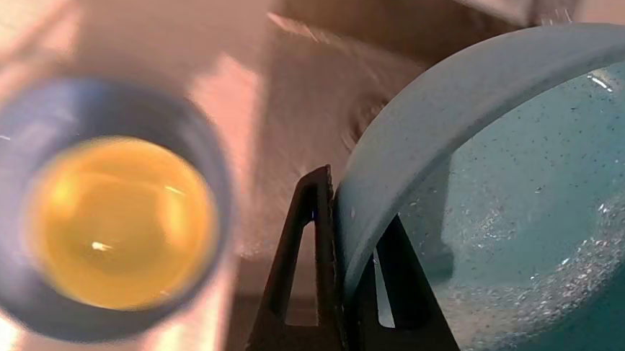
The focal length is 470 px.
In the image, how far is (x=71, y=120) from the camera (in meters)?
0.33

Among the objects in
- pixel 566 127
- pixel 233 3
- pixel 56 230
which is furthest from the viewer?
pixel 233 3

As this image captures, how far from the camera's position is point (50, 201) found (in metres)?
0.32

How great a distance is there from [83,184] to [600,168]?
310mm

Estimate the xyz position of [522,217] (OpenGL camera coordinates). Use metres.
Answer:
(0.067, -0.014, -0.152)

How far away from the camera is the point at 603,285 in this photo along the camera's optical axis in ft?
0.51

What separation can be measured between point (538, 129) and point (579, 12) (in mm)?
551

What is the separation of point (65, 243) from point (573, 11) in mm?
605

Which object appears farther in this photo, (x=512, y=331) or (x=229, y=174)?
(x=229, y=174)

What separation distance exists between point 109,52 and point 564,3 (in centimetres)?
51.8

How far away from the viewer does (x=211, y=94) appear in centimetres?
39.0

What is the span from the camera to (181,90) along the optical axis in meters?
0.38

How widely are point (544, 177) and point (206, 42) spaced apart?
1.015ft

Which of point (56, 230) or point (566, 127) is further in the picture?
point (56, 230)

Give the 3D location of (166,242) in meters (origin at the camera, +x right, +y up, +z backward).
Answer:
(-0.118, -0.054, -0.369)

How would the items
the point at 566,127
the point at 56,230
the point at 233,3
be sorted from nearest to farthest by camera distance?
the point at 566,127 < the point at 56,230 < the point at 233,3

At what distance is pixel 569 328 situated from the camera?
6.14 inches

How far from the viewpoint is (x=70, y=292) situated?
0.983 feet

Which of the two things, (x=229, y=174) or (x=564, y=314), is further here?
(x=229, y=174)

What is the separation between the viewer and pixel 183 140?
374 mm

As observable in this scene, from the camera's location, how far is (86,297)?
1.028ft

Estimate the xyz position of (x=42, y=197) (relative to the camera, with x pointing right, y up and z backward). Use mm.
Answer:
(-192, -16, -320)

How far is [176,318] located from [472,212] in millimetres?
307
